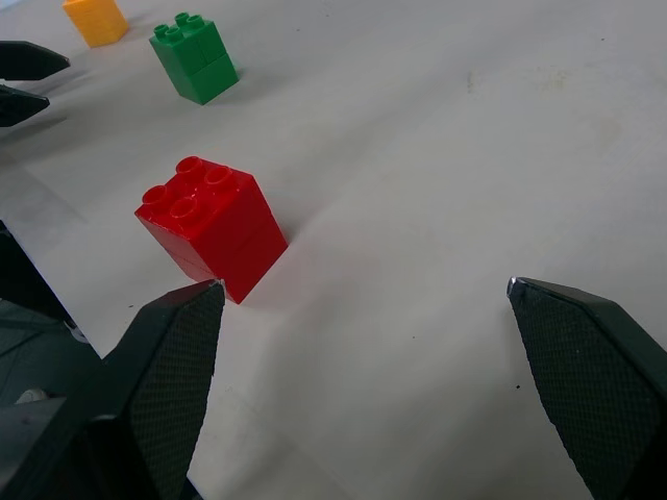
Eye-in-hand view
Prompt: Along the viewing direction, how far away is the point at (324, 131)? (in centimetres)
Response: 19.3 cm

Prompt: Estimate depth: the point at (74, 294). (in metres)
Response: 0.169 m

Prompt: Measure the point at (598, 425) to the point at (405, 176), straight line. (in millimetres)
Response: 108 mm

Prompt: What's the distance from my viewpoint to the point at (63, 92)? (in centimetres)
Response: 32.2 cm

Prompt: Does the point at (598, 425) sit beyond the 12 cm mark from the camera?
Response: nope

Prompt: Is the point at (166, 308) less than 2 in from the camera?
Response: nope

